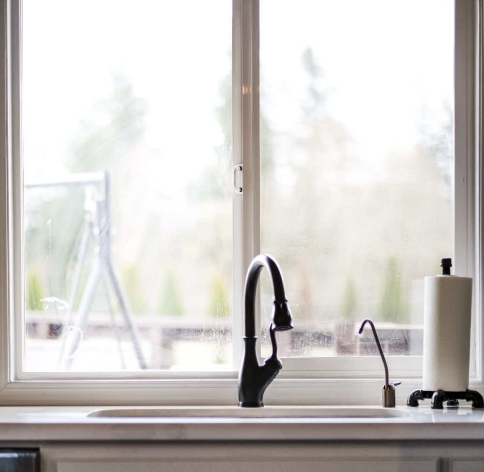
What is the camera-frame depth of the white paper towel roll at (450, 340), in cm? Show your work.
Opposite edges: (448, 275), (444, 391)
Actual size across the view: about 26.6 cm
Size in the image = sqrt((448 - 444)^2 + (391 - 275)^2) = 116 px
Focal length: about 1480 px
Depth = focal length * actual size / size in the image = 1480 * 26.6 / 116 = 339.4 cm
